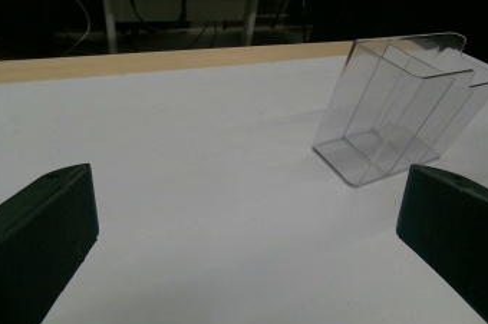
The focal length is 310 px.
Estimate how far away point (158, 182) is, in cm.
24.2
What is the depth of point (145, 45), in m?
1.821
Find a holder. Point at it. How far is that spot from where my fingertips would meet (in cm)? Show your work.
Where the fingertips would meet: at (254, 177), depth ≈ 11.2 cm
Holder: at (402, 108), depth ≈ 21.4 cm
Forward = object depth − fingertip depth = 21.4 − 11.2 = 10.2 cm
Right of the fingertips ≈ 11.2 cm
Down from the fingertips ≈ -4.6 cm
Straight-line distance = √(forward² + right² + down²) = √(10.2² + 11.2² + (-4.6)²) = 15.8 cm
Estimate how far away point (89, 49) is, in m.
1.601
